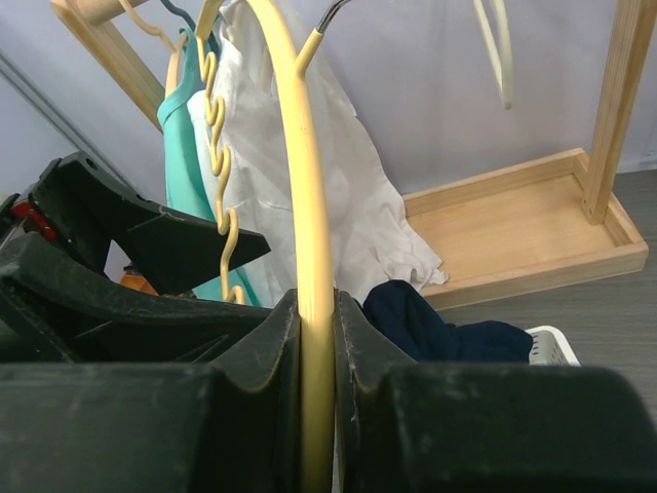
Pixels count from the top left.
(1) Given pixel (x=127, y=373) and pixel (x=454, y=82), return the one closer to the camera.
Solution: That's pixel (x=127, y=373).
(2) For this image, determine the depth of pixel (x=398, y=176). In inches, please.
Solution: About 33.5 inches from the camera.
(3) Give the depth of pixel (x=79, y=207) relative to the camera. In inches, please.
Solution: Depth: 8.4 inches.
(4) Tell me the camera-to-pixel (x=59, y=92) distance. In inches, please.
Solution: It's roughly 33.6 inches from the lens.
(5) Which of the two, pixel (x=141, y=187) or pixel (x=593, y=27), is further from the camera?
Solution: I'd go with pixel (x=141, y=187).
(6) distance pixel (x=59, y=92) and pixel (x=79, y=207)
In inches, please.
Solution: About 32.9 inches.
